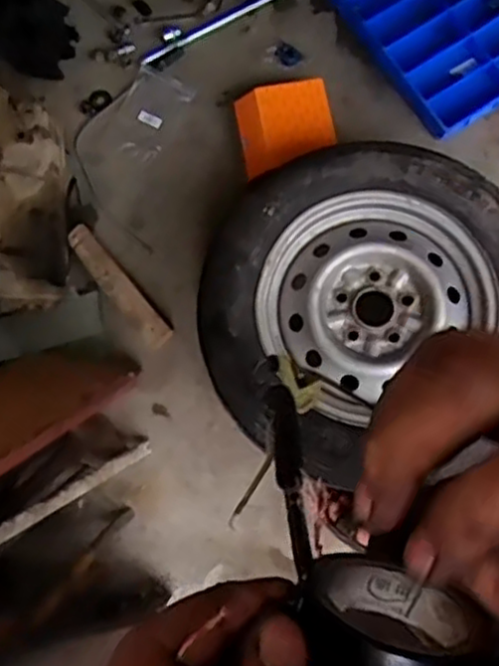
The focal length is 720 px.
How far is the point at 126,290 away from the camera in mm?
1371

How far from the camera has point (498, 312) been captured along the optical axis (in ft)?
4.000

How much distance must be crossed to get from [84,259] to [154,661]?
4.074 feet

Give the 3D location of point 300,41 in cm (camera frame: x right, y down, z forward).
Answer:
(10.5, -59.9, 145.2)

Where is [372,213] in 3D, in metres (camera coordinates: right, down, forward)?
(0.209, -0.204, 1.222)

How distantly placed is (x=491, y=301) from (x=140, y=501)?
71.7cm

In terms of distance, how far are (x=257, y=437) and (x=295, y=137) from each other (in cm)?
60.2

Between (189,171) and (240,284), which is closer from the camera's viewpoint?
(240,284)

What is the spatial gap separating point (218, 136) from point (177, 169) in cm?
10.6

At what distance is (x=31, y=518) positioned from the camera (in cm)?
107.7

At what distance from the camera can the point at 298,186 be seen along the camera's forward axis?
1189 mm

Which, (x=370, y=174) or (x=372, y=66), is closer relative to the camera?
(x=370, y=174)

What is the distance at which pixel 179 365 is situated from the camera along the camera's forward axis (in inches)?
53.87

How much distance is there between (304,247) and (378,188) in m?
0.158

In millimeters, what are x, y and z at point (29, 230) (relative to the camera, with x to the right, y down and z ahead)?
(-377, -176, 1223)

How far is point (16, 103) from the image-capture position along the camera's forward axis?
117.8cm

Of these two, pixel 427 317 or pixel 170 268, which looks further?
pixel 170 268

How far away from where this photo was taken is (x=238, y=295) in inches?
47.02

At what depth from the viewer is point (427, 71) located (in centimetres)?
145.1

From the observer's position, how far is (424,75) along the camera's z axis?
1.458 metres

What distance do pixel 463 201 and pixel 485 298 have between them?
169 millimetres
